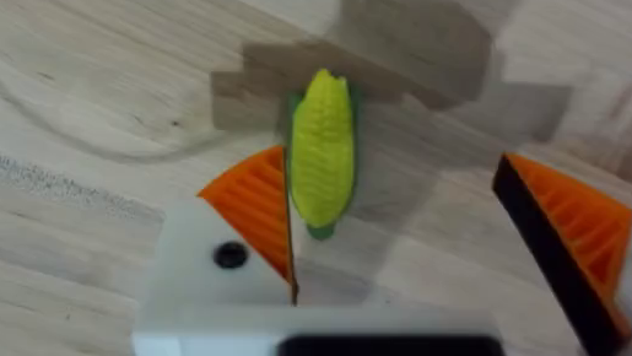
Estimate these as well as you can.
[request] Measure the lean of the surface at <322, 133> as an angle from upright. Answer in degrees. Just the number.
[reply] 73
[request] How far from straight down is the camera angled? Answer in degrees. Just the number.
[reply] 36
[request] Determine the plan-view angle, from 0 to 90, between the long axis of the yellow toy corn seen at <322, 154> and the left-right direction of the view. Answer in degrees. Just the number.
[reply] 89
